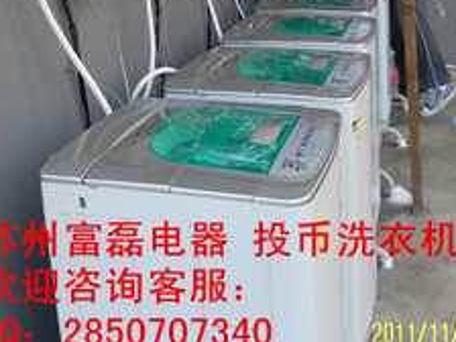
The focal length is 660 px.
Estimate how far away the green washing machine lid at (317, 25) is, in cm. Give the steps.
Endpoints: (276, 23), (347, 27)
Real size ≈ 29.3 cm
Size in the image = √((347 − 276)² + (27 − 23)²) = 71 px
Depth = focal length × real size / size in the image = 660 × 29.3 / 71 = 272.4 cm
